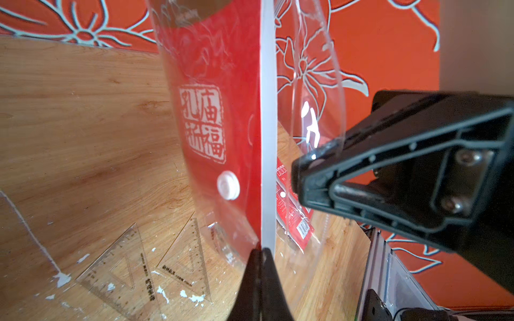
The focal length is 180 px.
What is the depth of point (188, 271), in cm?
24.8
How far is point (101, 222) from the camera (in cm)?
22.5
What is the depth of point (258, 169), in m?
0.080
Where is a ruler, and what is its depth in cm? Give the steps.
Position in the image: (116, 278)
Edges: (105, 251), (159, 307)
Size in pixels = sqrt((159 - 105)**2 + (307 - 251)**2) = 78 px
True size ~ 8.9 cm
Depth = focal length * true size / size in pixels = 180 * 8.9 / 78 = 20.5 cm
